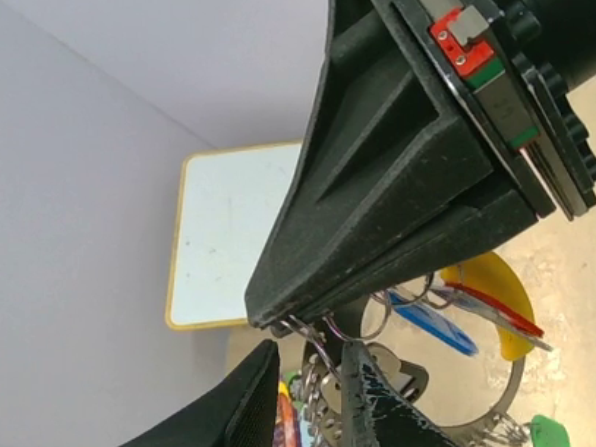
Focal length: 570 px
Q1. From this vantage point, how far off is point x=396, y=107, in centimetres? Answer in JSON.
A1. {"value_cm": 14.2}

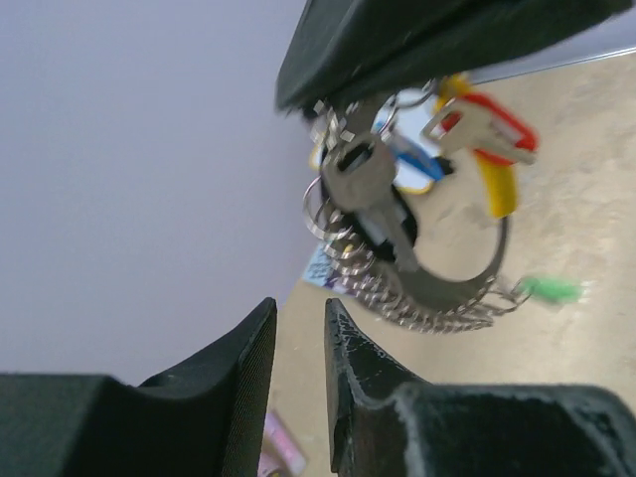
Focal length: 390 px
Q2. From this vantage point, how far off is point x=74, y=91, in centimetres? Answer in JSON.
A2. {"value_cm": 52.2}

